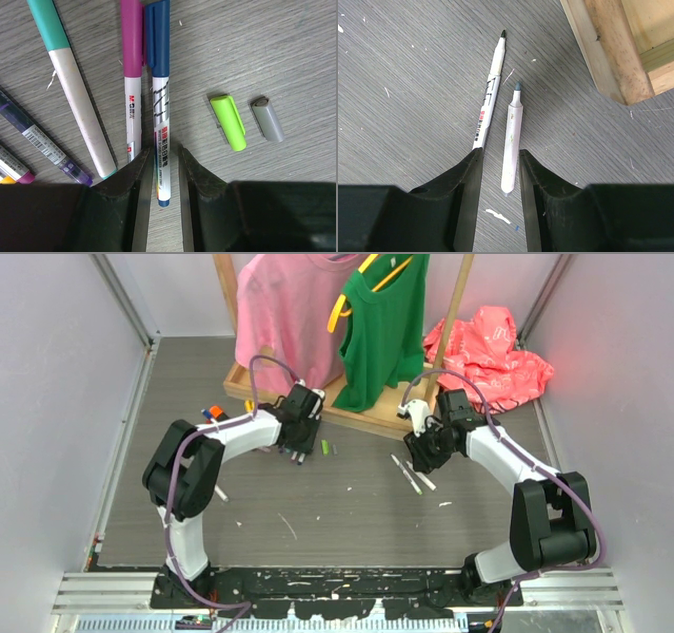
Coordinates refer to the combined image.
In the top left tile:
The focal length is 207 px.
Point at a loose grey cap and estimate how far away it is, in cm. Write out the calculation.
Location: (268, 119)
Edges: (259, 99), (276, 141)
Apparent size = sqrt((276 - 259)**2 + (141 - 99)**2) = 45 px
True size ~ 3.2 cm
Distance = focal length * true size / apparent size = 207 * 3.2 / 45 = 14.7 cm
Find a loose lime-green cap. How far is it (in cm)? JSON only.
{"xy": [229, 122], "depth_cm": 13.4}
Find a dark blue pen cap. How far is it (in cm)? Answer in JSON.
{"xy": [157, 39], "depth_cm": 10.9}
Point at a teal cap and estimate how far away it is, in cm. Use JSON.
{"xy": [48, 24], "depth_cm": 10.9}
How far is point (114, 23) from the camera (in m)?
0.119
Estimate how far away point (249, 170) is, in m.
0.162
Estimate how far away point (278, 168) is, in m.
0.162
